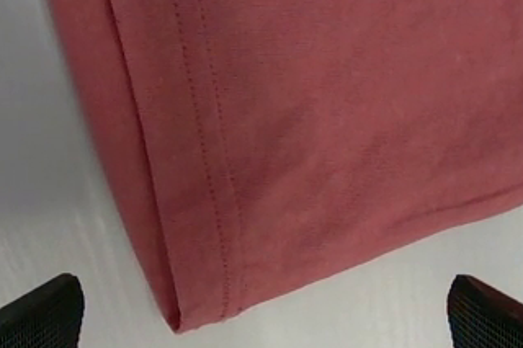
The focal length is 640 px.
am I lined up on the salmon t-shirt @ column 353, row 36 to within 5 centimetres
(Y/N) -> Y
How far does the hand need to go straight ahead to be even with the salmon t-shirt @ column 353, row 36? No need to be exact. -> 0.07 metres
